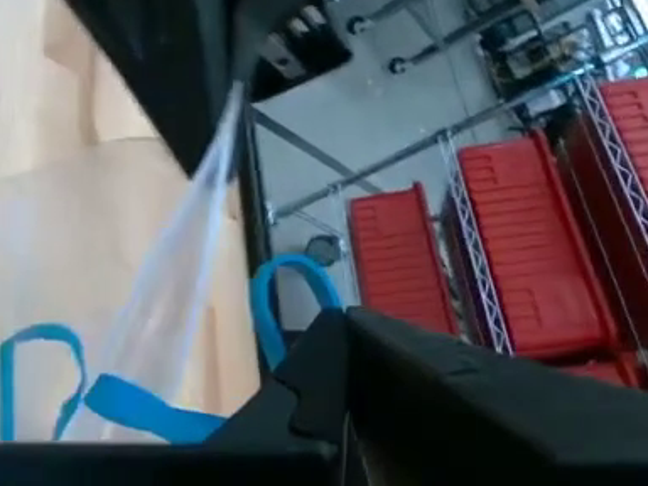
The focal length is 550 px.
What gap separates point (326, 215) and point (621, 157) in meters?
0.835

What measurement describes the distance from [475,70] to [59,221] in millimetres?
4350

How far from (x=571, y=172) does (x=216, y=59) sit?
135.7 centimetres

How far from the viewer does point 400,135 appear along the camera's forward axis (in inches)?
134.55

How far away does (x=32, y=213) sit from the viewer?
0.366 m

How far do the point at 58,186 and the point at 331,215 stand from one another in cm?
135.6

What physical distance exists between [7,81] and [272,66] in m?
0.255

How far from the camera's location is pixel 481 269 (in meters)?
1.239

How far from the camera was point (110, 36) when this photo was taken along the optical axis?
155 mm

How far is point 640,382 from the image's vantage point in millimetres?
1143

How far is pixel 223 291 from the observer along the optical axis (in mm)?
504

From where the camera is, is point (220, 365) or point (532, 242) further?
point (532, 242)

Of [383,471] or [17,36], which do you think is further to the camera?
[17,36]

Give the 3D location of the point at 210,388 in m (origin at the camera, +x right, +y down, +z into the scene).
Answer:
(-0.095, 0.121, 0.449)

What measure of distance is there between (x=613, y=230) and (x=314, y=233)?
106.4 centimetres

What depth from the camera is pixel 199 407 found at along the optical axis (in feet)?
1.423

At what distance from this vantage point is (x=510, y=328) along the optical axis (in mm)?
1181

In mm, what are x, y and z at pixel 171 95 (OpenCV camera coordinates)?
(-43, -42, 151)

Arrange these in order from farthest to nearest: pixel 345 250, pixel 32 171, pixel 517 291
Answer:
1. pixel 345 250
2. pixel 517 291
3. pixel 32 171

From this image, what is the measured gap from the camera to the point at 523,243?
1.257m

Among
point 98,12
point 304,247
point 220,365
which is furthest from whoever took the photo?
point 304,247

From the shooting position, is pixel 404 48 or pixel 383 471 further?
pixel 404 48

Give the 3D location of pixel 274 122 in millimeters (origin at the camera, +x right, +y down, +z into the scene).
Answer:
(-204, -484, 2175)
